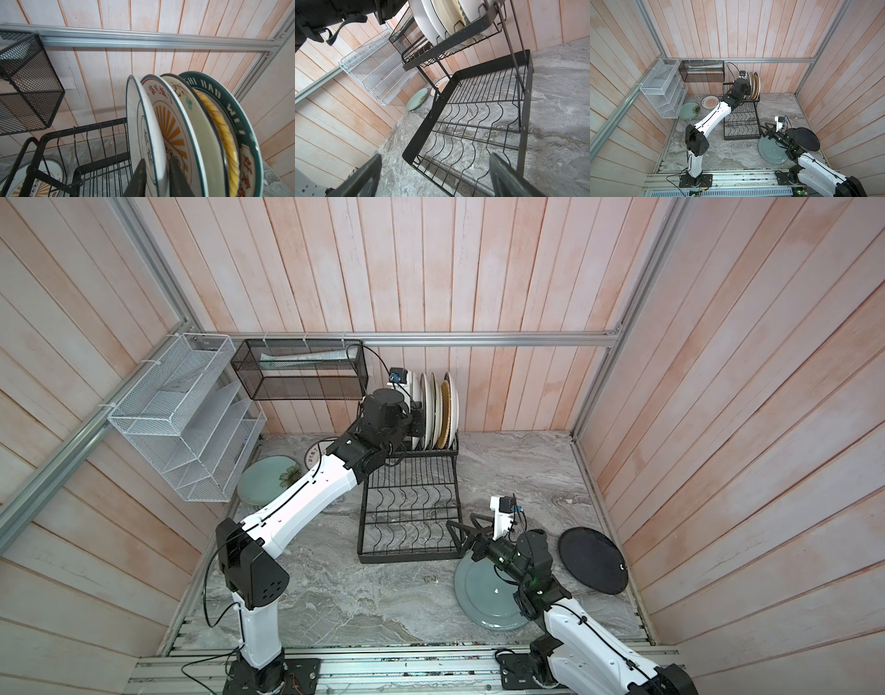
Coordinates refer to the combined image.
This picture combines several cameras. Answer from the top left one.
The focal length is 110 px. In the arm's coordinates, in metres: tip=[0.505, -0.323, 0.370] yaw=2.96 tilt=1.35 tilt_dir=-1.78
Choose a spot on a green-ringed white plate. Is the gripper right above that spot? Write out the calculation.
Green-ringed white plate: at (138, 117)
Spot straight below the gripper: (156, 164)
Offset right in the picture ~ -0.024 m
Offset up in the picture ~ 0.084 m
Picture right, in the arm's axes = (cos(yaw), sin(yaw)) = (cos(2.96), sin(2.96)) = (-0.984, 0.181)
Picture up, in the arm's axes = (-sin(yaw), cos(yaw)) = (-0.181, -0.984)
Move = offset right * picture right + offset up * picture up = -0.024 * (-0.984, 0.181) + 0.084 * (-0.181, -0.984) = (0.008, -0.087) m
Goal = tip + move = (0.505, -0.323) + (0.008, -0.087) = (0.513, -0.410) m
Length of the move = sqrt(0.008**2 + (-0.087)**2) = 0.087 m
Lined up (within 0.02 m)? 0.087 >= 0.02, so no
